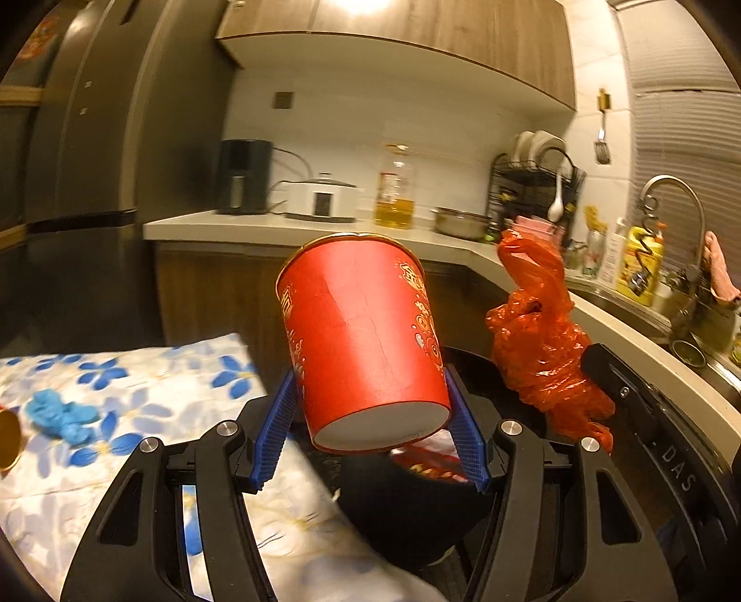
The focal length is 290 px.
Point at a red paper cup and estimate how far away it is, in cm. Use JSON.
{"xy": [366, 343], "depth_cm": 9.2}
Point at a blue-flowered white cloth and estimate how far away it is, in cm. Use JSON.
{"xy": [153, 385], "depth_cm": 30.6}
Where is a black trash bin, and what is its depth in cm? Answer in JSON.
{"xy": [417, 519], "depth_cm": 20.0}
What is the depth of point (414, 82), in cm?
104.8
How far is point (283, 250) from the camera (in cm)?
74.8
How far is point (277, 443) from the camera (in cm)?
8.3
